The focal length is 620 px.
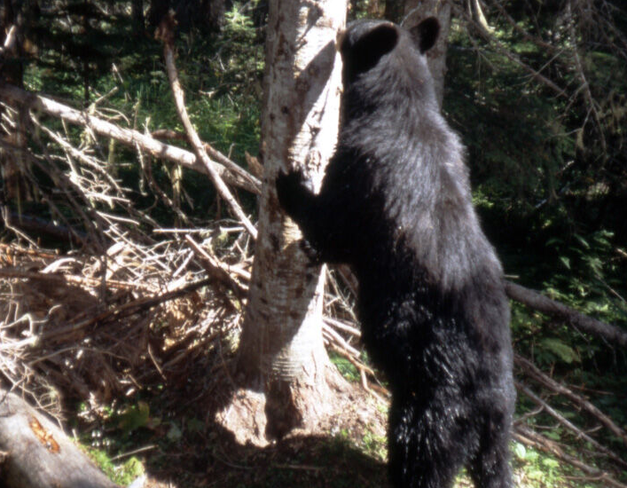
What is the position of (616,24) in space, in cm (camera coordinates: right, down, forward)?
(374, -271, 747)

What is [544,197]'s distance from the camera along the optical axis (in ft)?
25.9

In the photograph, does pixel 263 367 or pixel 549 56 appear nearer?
pixel 263 367

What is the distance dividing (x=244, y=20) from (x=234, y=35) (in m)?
0.36

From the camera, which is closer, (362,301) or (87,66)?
(362,301)

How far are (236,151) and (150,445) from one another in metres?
4.98

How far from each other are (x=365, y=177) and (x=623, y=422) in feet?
11.9

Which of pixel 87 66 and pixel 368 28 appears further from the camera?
pixel 87 66

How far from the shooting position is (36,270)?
17.1 feet

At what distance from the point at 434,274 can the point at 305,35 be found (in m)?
1.51

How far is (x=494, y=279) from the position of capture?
3.55 m

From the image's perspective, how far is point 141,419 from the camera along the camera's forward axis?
14.0ft

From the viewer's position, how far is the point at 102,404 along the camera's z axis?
446 centimetres

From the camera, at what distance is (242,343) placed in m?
4.35

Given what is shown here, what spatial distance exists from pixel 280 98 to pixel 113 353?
228cm

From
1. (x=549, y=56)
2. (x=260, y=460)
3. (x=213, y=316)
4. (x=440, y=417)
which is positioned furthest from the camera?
(x=549, y=56)

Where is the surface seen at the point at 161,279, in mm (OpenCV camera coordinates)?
(-1254, 291, 5181)

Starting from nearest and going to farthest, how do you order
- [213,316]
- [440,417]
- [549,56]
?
[440,417] → [213,316] → [549,56]

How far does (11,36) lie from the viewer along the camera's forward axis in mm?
4667

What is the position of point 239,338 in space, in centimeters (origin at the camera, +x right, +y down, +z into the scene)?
(-58, 74, 485)

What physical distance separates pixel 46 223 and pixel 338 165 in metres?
4.50

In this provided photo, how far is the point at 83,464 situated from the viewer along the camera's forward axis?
11.7ft

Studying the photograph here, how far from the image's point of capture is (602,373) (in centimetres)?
624
